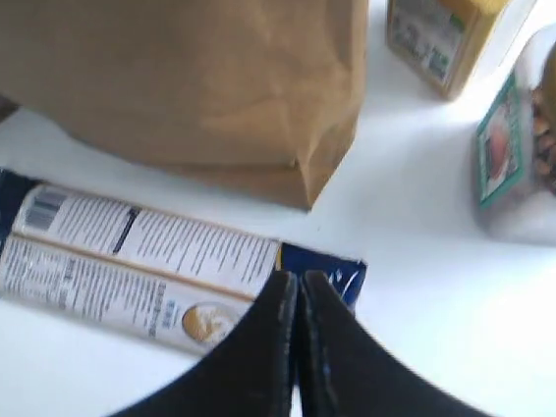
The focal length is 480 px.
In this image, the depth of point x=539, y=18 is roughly 14.4 in.
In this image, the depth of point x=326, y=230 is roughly 13.9 in.
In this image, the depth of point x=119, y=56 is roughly 7.7 in.
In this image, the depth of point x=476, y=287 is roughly 12.9 in.
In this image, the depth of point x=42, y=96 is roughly 10.2 in.
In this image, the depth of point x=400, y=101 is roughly 14.5 in.
